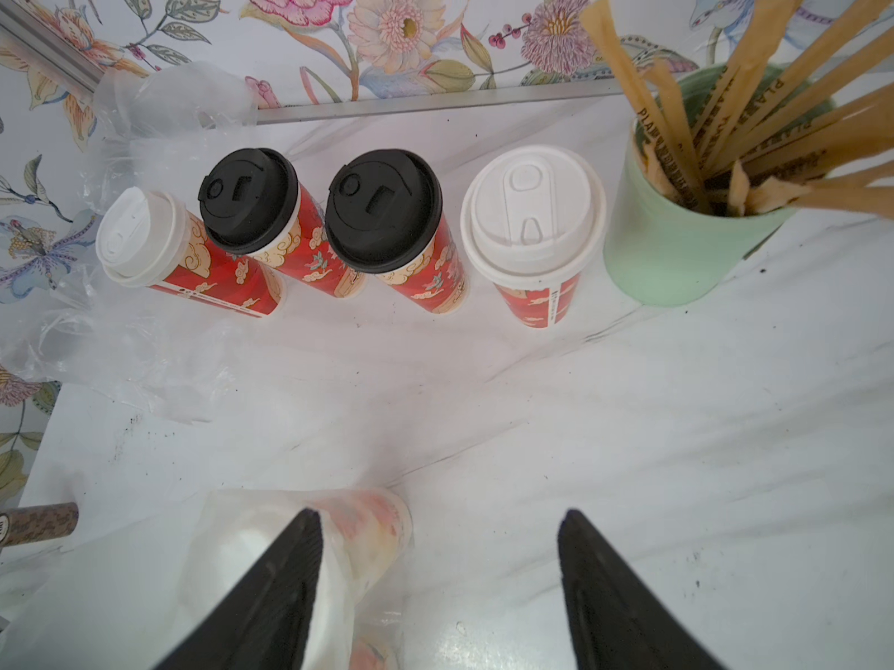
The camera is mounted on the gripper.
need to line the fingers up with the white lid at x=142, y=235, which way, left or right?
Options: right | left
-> left
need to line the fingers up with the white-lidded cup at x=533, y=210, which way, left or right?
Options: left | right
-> right
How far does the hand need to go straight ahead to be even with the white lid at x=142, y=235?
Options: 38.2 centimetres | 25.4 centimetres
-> 25.4 centimetres
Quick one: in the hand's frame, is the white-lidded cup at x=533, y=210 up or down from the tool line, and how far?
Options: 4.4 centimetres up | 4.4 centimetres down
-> 4.4 centimetres up
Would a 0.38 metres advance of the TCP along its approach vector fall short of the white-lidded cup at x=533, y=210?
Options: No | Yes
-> No
